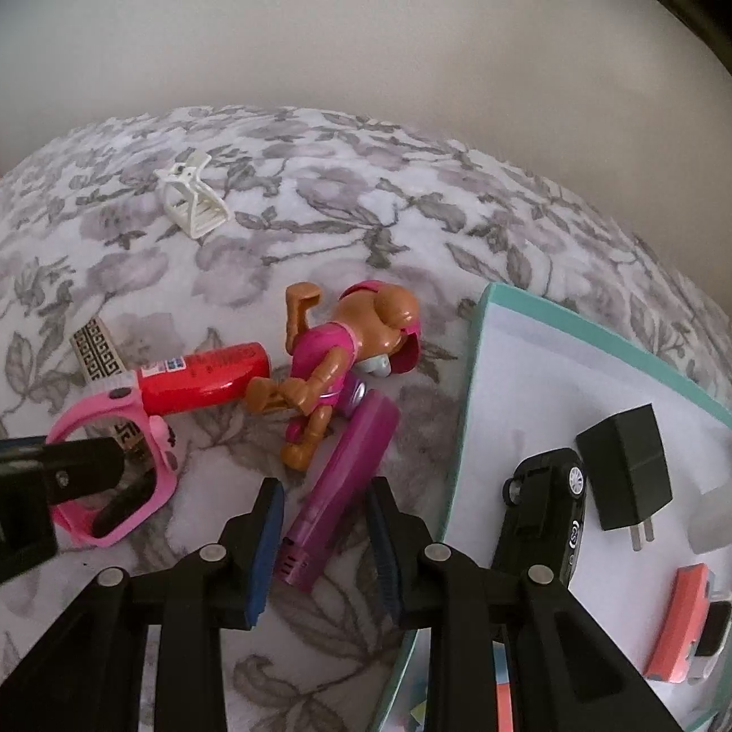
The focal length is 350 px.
| depth at the black toy car at (x=548, y=507) (inches) | 4 |
| depth at the red tube at (x=203, y=371) (inches) | 5 |
| depth at the purple handle at (x=342, y=496) (inches) | 5 |
